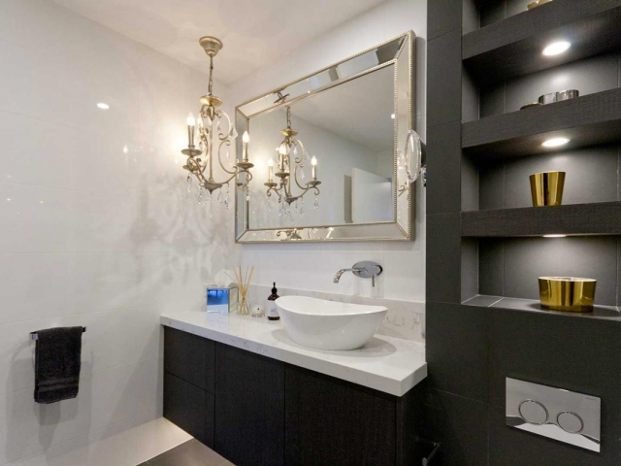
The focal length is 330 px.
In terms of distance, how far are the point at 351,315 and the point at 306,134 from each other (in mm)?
1169

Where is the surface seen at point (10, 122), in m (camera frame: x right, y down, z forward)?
(-1.37, -0.50, 1.49)

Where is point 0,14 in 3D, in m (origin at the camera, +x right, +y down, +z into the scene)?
(-1.39, -0.98, 1.47)

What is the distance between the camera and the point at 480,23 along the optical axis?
133cm

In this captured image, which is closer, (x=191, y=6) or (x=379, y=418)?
(x=379, y=418)

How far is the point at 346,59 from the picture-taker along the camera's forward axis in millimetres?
1733

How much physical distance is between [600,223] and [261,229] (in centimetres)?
169

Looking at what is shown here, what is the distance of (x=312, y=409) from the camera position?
49.6 inches

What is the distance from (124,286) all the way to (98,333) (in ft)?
0.88

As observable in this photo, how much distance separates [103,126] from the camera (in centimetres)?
178

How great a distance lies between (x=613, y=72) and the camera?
1.07 m

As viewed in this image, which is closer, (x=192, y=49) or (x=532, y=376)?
(x=532, y=376)

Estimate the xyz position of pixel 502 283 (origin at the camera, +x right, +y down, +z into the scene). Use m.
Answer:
(0.75, 0.20, 1.28)

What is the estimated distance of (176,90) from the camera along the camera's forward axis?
2.12 m

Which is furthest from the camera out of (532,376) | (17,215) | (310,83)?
(310,83)

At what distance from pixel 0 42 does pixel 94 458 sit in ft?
6.83

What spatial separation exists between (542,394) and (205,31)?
7.38ft

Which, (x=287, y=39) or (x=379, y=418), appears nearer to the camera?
(x=379, y=418)

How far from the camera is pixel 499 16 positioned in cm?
129

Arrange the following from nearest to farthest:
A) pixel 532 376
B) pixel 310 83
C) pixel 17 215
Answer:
pixel 532 376
pixel 17 215
pixel 310 83

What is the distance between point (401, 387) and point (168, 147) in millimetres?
1889

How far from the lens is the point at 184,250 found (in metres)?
2.15

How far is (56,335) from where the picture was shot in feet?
5.07
